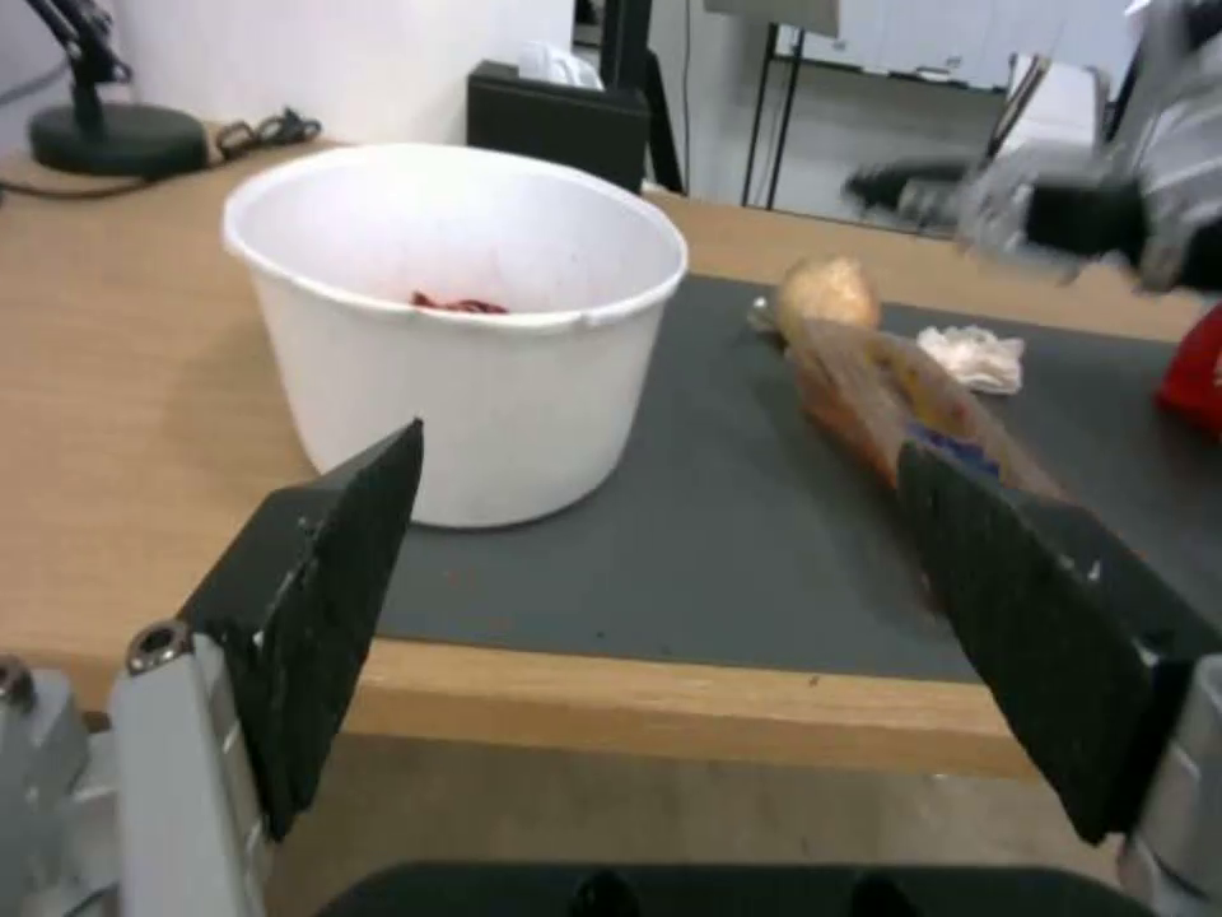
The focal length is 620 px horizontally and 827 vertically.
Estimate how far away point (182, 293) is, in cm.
44.6
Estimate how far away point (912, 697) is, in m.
0.283
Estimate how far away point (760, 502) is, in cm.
36.5
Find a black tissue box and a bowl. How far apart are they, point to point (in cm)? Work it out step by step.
Black tissue box: at (583, 129), depth ≈ 69.1 cm
Bowl: at (523, 396), depth ≈ 27.1 cm
Difference across the image ≈ 25.7 cm
Depth difference = 69.1 − 27.1 = 42.0 cm
Straight-line distance = √(difference across the image² + depth difference²) = √(25.7² + 42.0²) = 49.2 cm
